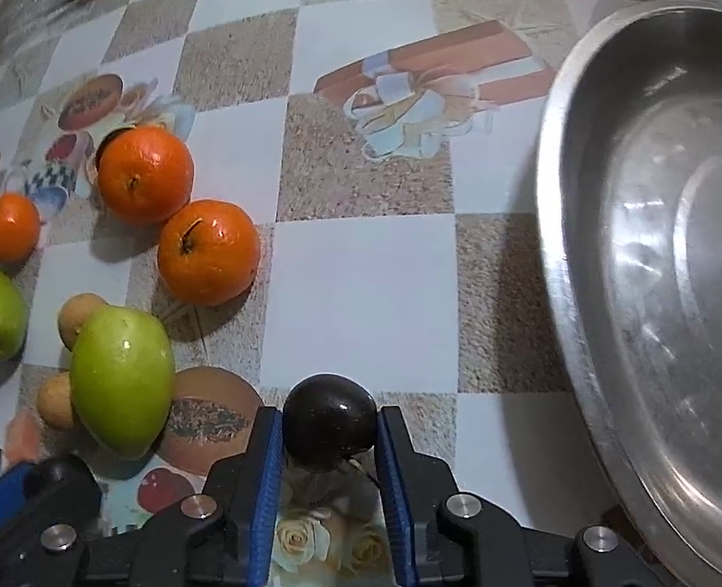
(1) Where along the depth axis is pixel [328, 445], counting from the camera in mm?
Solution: 116 millimetres
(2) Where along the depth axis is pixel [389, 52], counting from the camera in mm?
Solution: 182 millimetres
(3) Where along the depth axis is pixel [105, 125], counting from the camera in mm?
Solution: 209 millimetres
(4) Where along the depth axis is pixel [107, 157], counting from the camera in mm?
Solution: 153 millimetres
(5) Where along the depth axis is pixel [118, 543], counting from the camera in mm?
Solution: 66 millimetres
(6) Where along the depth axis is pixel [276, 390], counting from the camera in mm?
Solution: 151 millimetres
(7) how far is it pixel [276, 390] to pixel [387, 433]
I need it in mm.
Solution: 56 millimetres
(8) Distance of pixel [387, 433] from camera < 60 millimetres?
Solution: No
